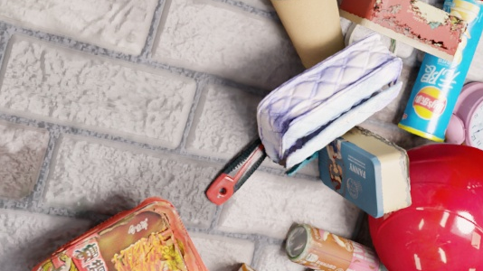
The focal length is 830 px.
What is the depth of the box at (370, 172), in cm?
111.5
